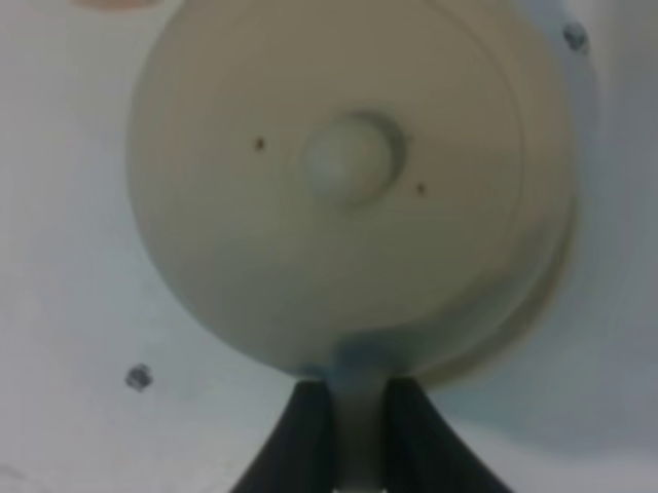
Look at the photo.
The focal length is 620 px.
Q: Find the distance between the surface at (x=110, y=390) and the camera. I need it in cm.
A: 19.0 cm.
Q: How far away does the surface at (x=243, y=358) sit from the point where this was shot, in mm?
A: 185 mm.
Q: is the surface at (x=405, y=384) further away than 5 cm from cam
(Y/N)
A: Y.
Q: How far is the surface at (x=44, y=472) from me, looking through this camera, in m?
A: 0.191 m.
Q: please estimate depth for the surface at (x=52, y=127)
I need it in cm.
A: 19.7 cm.
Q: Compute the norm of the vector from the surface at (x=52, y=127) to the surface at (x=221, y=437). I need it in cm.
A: 11.0 cm.
